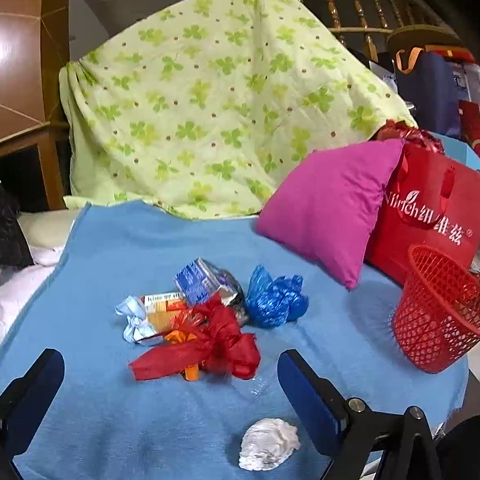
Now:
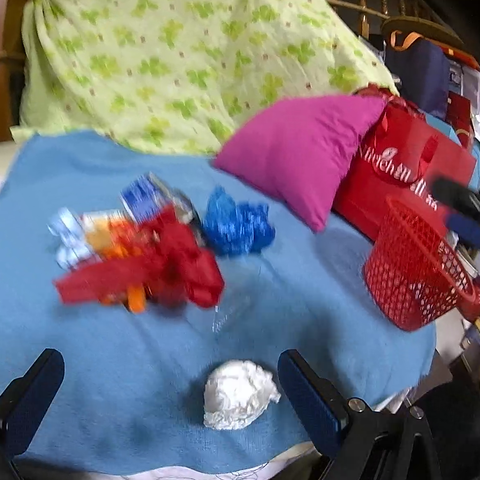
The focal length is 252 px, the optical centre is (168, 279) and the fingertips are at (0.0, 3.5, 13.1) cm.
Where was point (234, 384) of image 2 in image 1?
[265, 436]
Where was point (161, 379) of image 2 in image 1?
[209, 432]
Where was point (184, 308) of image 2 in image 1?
[230, 376]
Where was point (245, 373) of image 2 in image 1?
[275, 428]
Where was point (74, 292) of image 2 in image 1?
[145, 372]
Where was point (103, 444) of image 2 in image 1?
out of view
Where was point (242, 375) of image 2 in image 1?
[273, 429]
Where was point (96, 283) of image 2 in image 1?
[162, 366]
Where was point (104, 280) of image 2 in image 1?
[168, 364]
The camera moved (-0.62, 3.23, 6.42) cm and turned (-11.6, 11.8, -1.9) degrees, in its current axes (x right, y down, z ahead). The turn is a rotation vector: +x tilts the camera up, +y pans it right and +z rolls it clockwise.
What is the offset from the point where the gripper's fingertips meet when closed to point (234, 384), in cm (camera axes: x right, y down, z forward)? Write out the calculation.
Match in image 1: (265, 436)
Lens distortion: too large to triangulate
Depth by eye ≈ 18.2 cm
Right of the camera ≈ 5.2 cm
Down from the camera ≈ 8.4 cm
From the fingertips = (right, down, depth) − fingertips = (5.2, 8.4, 18.2) − (0.0, 3.5, 13.1) = (5.2, 4.9, 5.1) cm
Between the fingers? no
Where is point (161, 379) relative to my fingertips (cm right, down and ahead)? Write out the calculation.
Match in image 1: (209, 432)
Lens distortion: too large to triangulate
Depth by eye ≈ 21.4 cm
Right of the camera ≈ -0.6 cm
Down from the camera ≈ 9.0 cm
From the fingertips = (right, down, depth) − fingertips = (-0.6, 9.0, 21.4) − (0.0, 3.5, 13.1) = (-0.6, 5.5, 8.3) cm
Between the fingers? no
